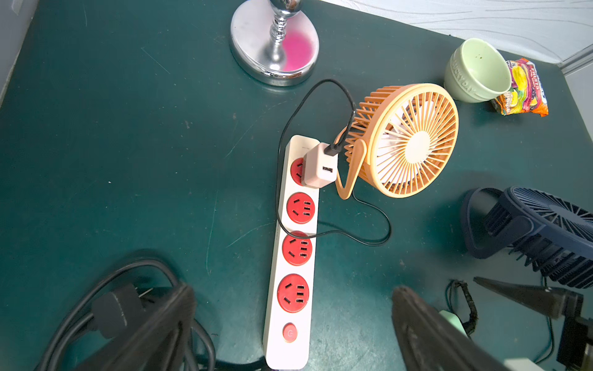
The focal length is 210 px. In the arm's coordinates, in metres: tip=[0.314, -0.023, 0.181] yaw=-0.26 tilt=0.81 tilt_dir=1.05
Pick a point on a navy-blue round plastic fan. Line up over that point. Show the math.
Navy-blue round plastic fan: pixel (532, 222)
Spot straight below the gripper: (257, 268)
Offset right in the picture ≈ 0.335 m
Offset up in the picture ≈ 0.048 m
Picture right, in the arm's axes = (cos(yaw), sin(yaw)) = (cos(-0.26), sin(-0.26)) = (0.966, -0.257)
Picture up, in the arm's axes = (-sin(yaw), cos(yaw)) = (0.257, 0.966)
Move = offset right · picture right + offset up · picture up = 0.335 · (0.966, -0.257) + 0.048 · (0.257, 0.966) = (0.336, -0.040) m
Target = tip + move = (0.314, -0.023) + (0.336, -0.040) = (0.650, -0.063) m
Length of the move = √(0.336² + (-0.040)²) = 0.338 m
Lined up before the move (within 0.02 m)? 0.338 ≥ 0.02, so no
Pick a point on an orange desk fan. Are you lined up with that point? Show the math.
Orange desk fan: pixel (402, 134)
Spot straight below the gripper: (257, 268)
Offset right in the picture ≈ 0.146 m
Offset up in the picture ≈ 0.134 m
Picture right, in the arm's axes = (cos(yaw), sin(yaw)) = (cos(-0.26), sin(-0.26)) = (0.966, -0.257)
Picture up, in the arm's axes = (-sin(yaw), cos(yaw)) = (0.257, 0.966)
Move = offset right · picture right + offset up · picture up = 0.146 · (0.966, -0.257) + 0.134 · (0.257, 0.966) = (0.175, 0.092) m
Target = tip + move = (0.314, -0.023) + (0.175, 0.092) = (0.489, 0.069) m
Length of the move = √(0.175² + 0.092²) = 0.198 m
Lined up (within 0.02 m)? 0.198 ≥ 0.02, so no
